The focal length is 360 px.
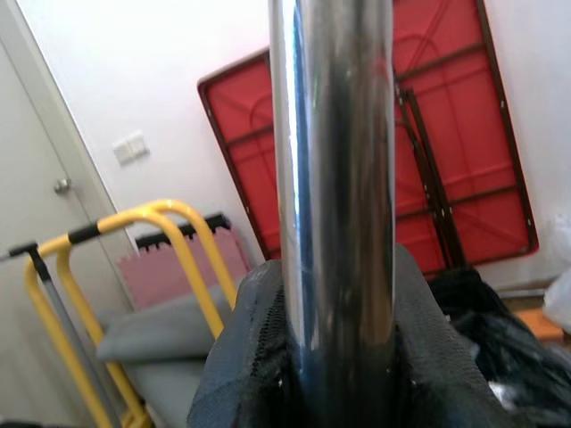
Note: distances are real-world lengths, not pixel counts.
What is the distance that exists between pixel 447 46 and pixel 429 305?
3.588ft

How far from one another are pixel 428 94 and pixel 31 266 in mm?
1249

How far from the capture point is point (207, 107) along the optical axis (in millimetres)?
1189

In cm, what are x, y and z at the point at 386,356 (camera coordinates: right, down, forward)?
(1.7, 2.5, 6.2)

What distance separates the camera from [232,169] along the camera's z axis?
121.6cm

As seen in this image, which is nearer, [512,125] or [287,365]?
[287,365]

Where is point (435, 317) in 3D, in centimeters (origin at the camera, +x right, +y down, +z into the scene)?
(2.8, 2.1, 6.8)

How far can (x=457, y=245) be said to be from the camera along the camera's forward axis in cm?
105.0

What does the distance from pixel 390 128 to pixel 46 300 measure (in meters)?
1.327

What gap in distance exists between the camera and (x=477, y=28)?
95.0 centimetres

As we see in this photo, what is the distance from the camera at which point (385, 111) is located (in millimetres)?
62

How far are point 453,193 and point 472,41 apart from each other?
0.411 meters

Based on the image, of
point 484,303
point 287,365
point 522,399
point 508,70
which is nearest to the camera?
point 287,365

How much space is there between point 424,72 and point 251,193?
64.3 centimetres

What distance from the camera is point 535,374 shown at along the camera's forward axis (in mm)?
642

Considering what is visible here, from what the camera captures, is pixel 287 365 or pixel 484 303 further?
pixel 484 303

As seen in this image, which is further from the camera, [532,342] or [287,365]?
[532,342]

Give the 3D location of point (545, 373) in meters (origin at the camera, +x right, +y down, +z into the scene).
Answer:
(0.453, 0.289, 0.633)

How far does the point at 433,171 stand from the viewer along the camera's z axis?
1.027 meters

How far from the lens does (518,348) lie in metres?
0.693

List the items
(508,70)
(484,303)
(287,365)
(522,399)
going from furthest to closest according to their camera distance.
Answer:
1. (508,70)
2. (484,303)
3. (522,399)
4. (287,365)

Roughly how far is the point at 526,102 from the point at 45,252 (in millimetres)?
1412

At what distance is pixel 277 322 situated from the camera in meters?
0.066
